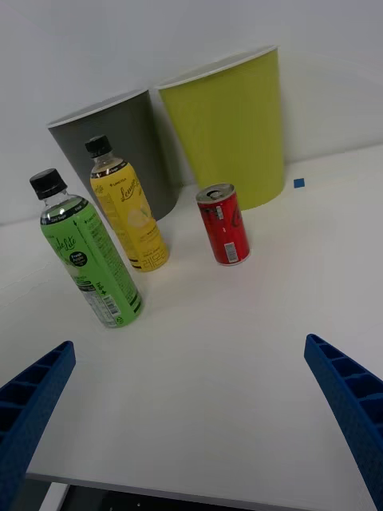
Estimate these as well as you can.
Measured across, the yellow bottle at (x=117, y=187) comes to 6.1 cm.
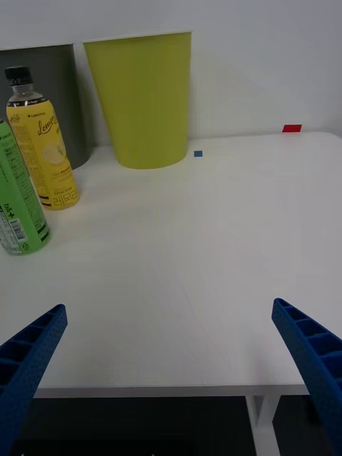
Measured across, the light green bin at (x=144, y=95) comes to 16.6 cm.
